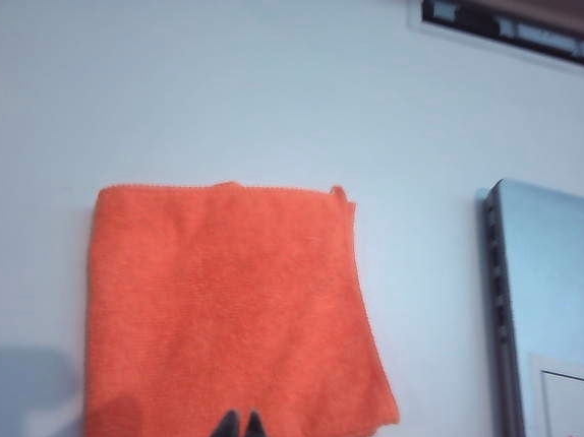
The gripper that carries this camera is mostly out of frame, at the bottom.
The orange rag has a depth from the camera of 0.250 m.
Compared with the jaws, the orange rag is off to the left.
